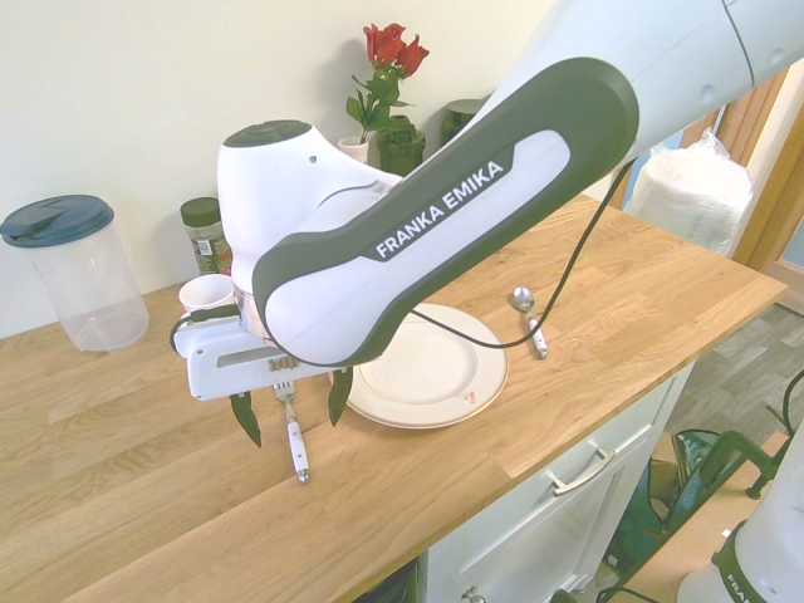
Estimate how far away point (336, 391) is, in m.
0.548
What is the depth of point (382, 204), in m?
0.268
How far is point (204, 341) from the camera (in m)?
0.442
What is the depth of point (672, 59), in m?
0.231
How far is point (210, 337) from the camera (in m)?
0.444
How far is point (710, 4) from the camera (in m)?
0.220
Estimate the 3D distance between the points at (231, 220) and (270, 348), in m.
0.143
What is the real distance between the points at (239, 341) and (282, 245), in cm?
18.6
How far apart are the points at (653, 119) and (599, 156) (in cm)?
3.6
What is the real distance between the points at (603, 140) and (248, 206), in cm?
25.1
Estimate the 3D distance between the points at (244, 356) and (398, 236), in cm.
26.5
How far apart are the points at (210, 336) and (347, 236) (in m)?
0.229
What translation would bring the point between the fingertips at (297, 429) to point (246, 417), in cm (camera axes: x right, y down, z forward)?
-4.2, -2.6, -5.4
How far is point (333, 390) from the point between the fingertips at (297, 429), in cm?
7.5
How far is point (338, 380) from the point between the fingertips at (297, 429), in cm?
9.0
